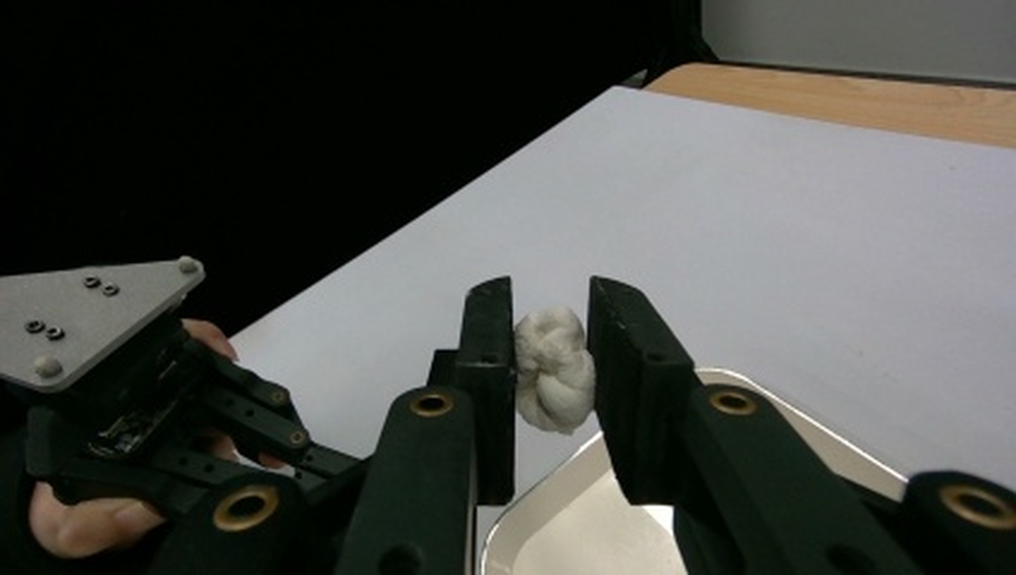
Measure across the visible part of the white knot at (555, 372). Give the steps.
True size ≈ 2.5 cm
Endpoints: (553, 307), (557, 432)
Size in pixels = √((557 − 553)² + (432 − 307)²) = 125 px
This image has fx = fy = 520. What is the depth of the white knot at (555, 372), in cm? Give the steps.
Depth = focal length × true size / size in pixels = 520 × 2.5 / 125 = 10.4 cm
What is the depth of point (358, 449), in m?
0.323
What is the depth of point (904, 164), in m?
0.323
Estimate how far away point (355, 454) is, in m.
0.322
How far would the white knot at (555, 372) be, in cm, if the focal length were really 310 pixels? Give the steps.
Depth = focal length × true size / size in pixels = 310 × 2.5 / 125 = 6.2 cm
